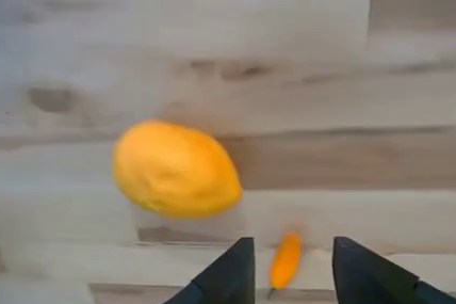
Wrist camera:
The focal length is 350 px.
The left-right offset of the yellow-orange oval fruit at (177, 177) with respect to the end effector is 6.0 cm left.
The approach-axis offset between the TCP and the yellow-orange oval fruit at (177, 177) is 8.5 cm.
